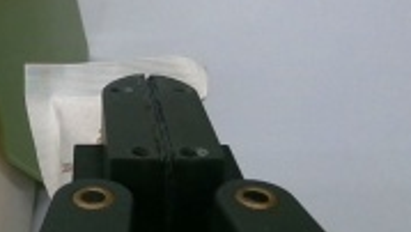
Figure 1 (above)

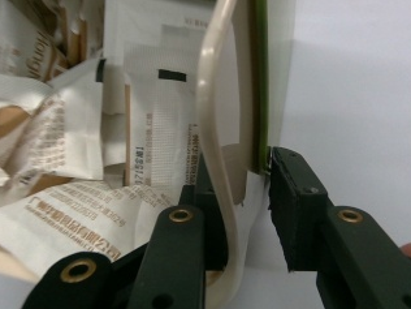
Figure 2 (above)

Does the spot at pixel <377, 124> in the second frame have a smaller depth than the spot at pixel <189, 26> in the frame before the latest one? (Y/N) Y
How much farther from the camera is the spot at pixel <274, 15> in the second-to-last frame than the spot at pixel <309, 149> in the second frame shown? 22.1 cm
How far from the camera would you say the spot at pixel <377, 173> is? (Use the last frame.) about 13.8 cm
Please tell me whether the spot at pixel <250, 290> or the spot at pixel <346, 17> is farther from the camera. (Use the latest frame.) the spot at pixel <346, 17>
